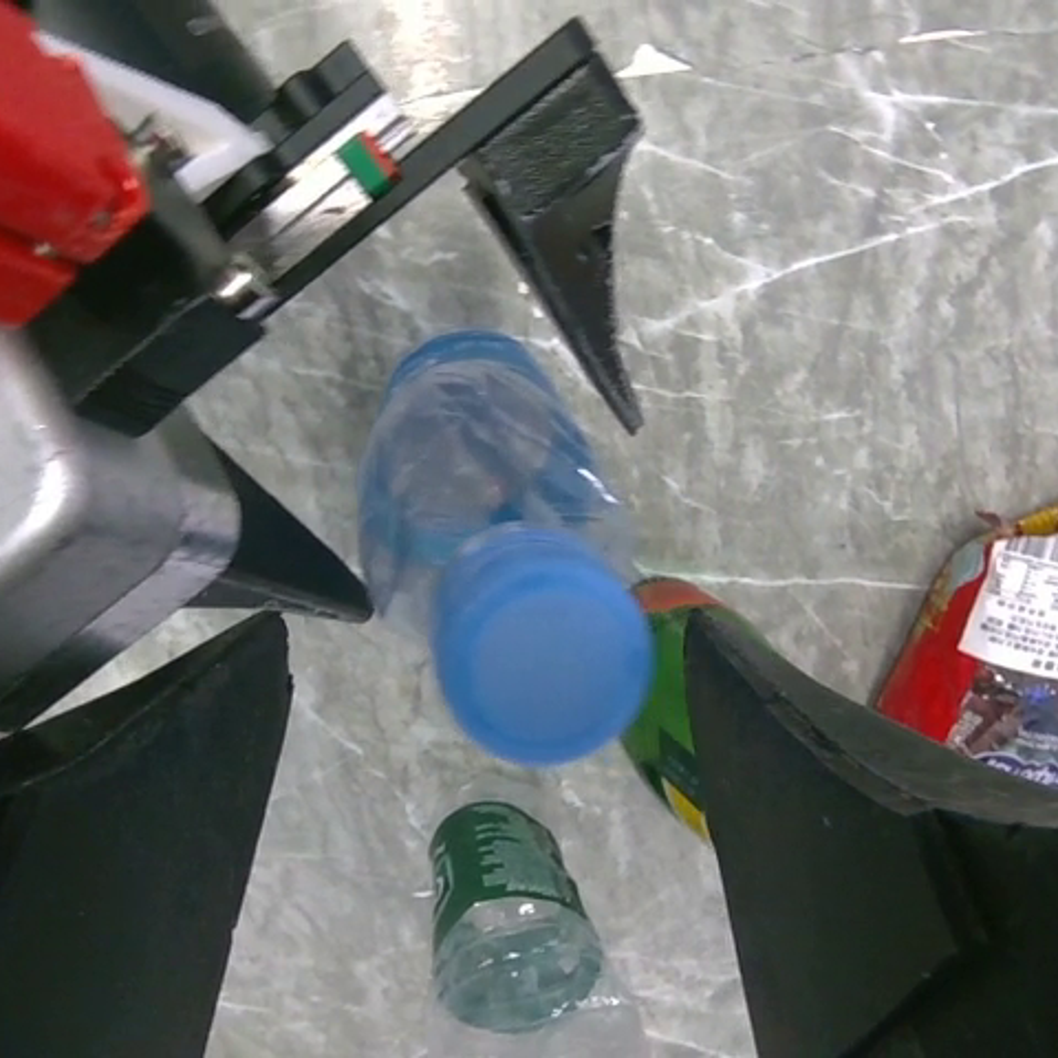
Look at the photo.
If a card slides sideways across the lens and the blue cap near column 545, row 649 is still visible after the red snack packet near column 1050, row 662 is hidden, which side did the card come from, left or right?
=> right
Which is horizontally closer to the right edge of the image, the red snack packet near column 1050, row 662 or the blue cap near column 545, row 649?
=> the red snack packet
